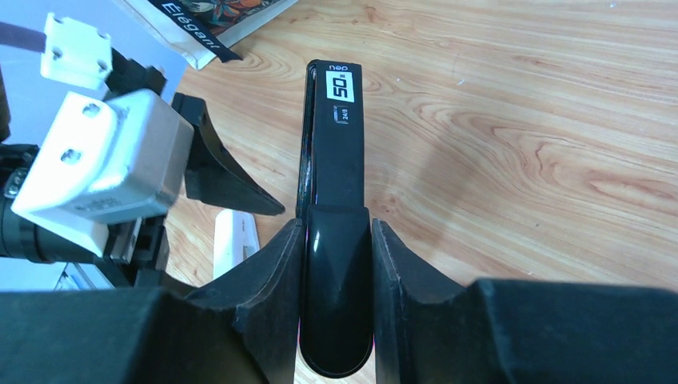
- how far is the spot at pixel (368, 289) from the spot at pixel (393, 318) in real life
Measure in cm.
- approximately 4.8cm
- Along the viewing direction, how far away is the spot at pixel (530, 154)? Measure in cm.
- approximately 28.3cm
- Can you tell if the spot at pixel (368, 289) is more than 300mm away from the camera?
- no
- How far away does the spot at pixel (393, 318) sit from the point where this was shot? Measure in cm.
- approximately 8.1cm
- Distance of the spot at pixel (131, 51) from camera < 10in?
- no
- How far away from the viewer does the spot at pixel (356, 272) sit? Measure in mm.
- approximately 128mm
